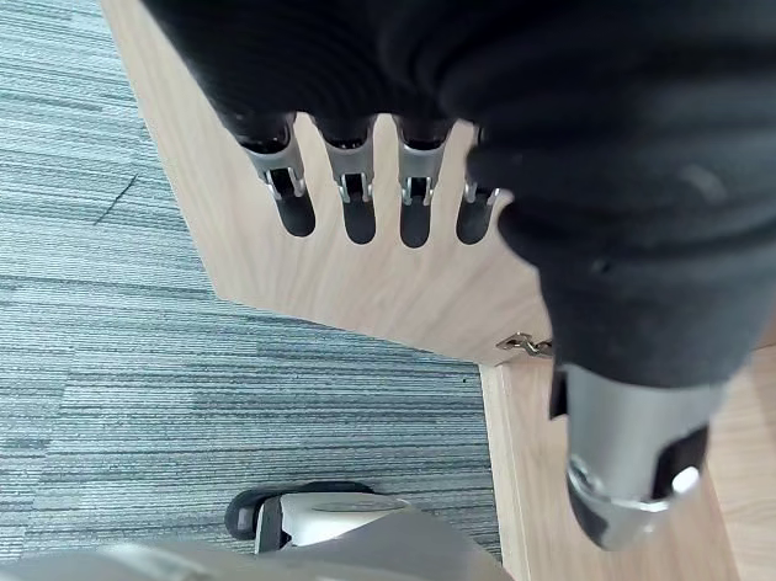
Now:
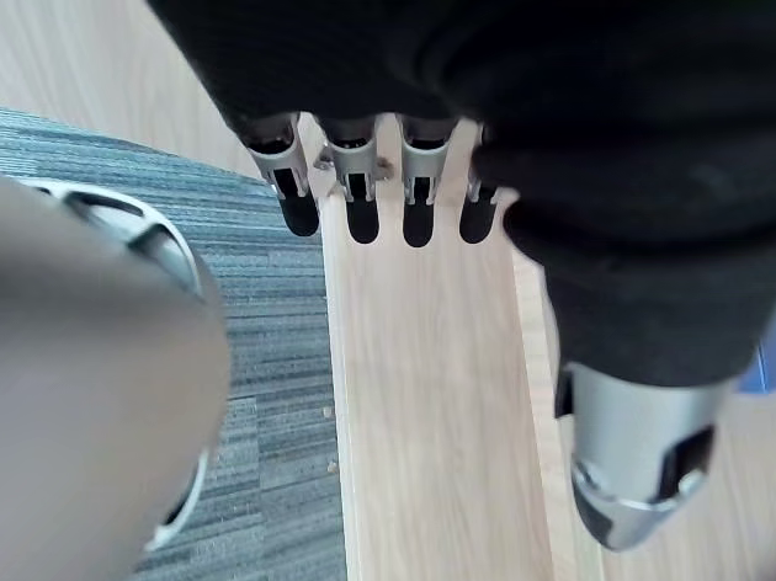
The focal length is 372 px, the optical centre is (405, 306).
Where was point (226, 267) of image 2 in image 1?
[398, 436]
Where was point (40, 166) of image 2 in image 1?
[260, 348]
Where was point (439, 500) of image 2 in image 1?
out of view
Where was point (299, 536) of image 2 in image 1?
out of view
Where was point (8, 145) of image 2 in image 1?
[238, 330]
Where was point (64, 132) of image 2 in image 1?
[280, 317]
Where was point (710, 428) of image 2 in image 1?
on the gripper
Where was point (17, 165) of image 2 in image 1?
[243, 347]
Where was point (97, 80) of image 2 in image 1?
[336, 294]
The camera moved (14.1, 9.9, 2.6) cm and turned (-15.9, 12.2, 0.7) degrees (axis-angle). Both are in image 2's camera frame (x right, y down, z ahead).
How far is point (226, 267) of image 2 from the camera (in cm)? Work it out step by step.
Same point in image 1: (398, 436)
Lens distortion: small
Corrected for the turn = (398, 436) rotated by (15.9, -12.2, -0.7) degrees = (320, 330)
Disparity in x = 320 - 226 = 94 px
Pixels from centre = 320 - 405 = -85 px
Depth = (focal length * move right - pixels from centre * move ahead) / disparity = (372 * 14.1 - (-85) * 2.6) / 94 = (5245.2 - (-221)) / 94 = 5466.2 / 94 = 58.2 cm
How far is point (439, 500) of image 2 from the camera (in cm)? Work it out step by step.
Same point in image 1: out of view, so can't triangulate
Estimated depth ~ 61.3 cm
